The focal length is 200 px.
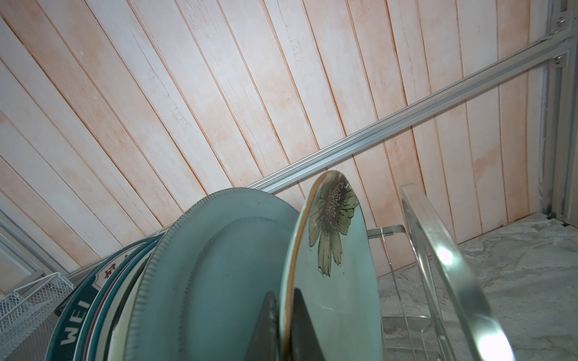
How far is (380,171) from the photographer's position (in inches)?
19.22

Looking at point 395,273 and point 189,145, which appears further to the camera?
point 395,273

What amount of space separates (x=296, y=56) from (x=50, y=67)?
0.47 meters

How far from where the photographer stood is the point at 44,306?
15.32 inches

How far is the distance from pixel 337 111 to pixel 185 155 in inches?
13.64

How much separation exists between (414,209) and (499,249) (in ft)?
1.86

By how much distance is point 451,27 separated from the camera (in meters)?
0.39

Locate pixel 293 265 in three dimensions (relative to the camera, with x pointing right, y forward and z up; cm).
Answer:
(0.4, 8.2, -3.0)

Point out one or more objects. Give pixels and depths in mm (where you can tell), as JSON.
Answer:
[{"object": "teal plate", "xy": [219, 266]}, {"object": "flower plate", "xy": [337, 281]}, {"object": "brushed aluminium rail", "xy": [374, 131], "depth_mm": 439}]

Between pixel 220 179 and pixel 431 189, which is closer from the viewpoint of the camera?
pixel 220 179

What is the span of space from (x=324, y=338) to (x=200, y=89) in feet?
1.44

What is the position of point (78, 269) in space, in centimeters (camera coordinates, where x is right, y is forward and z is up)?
(-52.3, 51.7, -19.9)

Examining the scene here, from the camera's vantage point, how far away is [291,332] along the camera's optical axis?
0.07 meters

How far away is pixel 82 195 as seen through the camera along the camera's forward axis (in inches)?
18.25

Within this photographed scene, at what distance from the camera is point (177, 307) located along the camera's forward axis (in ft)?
0.41

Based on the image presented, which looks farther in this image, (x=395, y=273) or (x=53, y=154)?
(x=395, y=273)

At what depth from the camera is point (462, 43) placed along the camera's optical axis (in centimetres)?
39.7

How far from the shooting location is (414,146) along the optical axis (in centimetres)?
47.0
